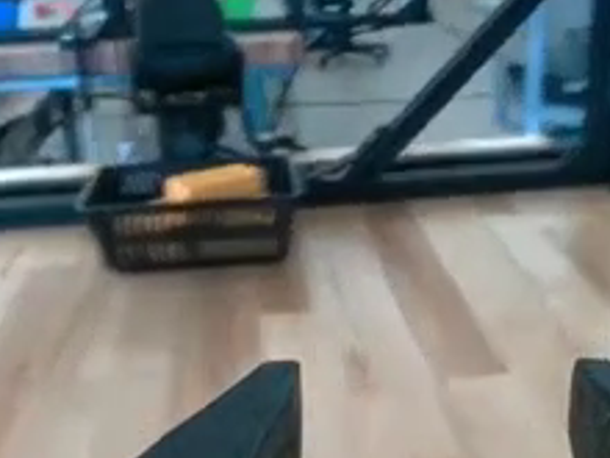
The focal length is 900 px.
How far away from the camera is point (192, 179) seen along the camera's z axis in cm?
68.4

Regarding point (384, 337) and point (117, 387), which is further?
point (384, 337)

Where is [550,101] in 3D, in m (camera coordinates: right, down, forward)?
(0.665, -0.344, 2.392)

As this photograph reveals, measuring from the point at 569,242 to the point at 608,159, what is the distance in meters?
0.14

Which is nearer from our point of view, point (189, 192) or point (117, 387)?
point (117, 387)

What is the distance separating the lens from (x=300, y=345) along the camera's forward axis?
1.782ft

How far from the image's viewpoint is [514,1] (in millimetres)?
757

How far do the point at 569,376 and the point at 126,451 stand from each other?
240 millimetres

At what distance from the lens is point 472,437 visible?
0.44 meters

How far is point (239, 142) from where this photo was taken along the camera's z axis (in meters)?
0.76

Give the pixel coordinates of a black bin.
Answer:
(189, 234)

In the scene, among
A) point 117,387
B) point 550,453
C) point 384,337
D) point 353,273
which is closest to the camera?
point 550,453

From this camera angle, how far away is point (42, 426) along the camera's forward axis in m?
0.47

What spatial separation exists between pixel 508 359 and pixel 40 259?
0.37 m

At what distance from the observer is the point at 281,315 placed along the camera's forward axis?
58.4 centimetres

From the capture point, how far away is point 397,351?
528 mm

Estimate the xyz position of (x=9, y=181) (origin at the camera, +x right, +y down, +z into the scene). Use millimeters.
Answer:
(-263, -42, 828)

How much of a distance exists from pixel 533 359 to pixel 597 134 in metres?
0.34
